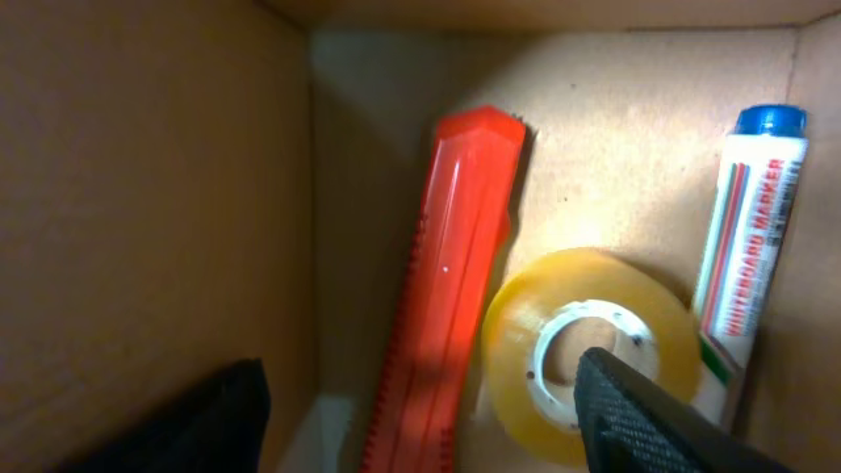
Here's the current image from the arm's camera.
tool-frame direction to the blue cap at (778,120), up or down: up
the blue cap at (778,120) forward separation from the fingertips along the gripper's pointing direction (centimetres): 3
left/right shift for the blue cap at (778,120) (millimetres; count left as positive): -86
